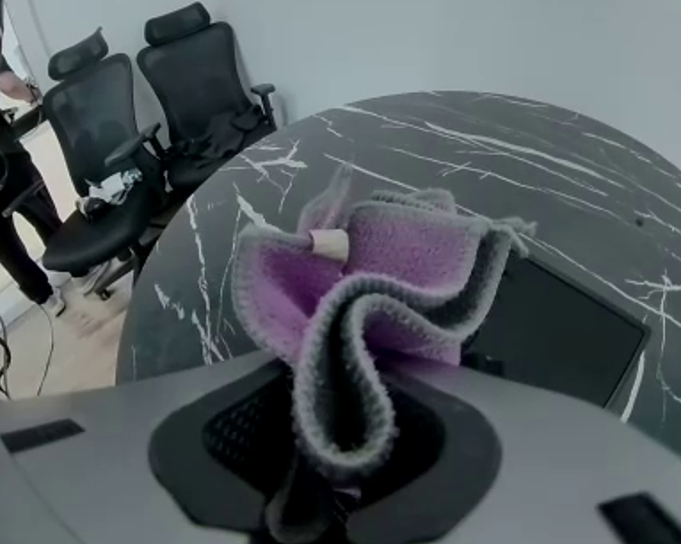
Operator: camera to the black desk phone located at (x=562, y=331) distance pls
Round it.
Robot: Around 17 centimetres.
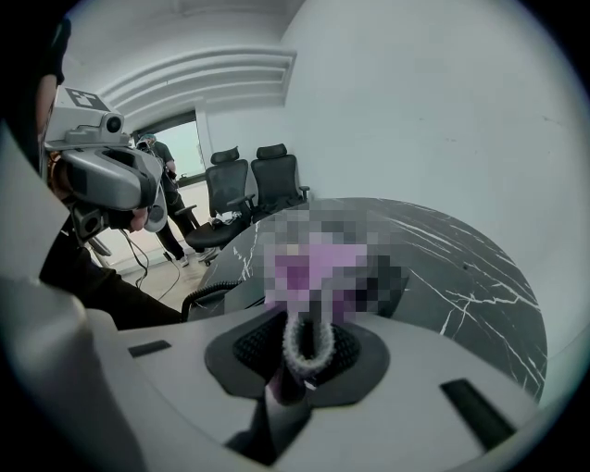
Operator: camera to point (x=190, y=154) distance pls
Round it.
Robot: Around 148 centimetres.
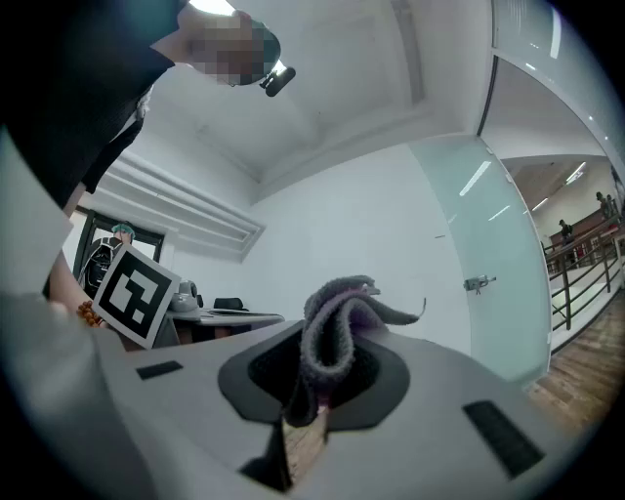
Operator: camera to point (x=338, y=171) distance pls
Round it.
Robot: Around 160 centimetres.
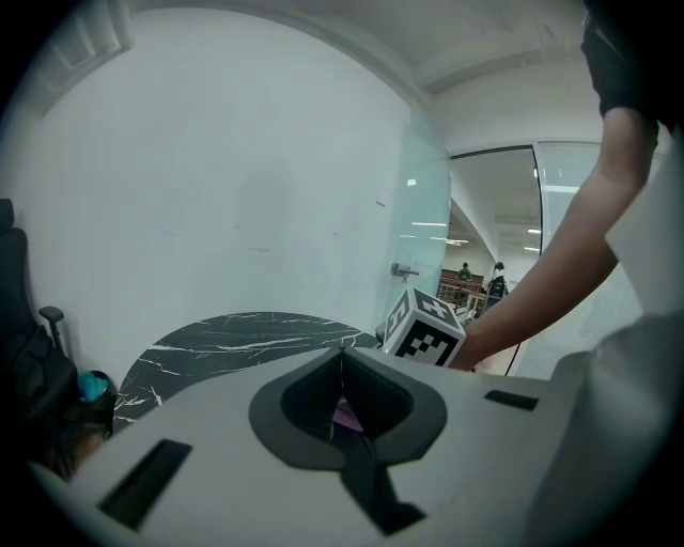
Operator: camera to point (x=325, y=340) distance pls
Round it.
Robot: Around 56 centimetres.
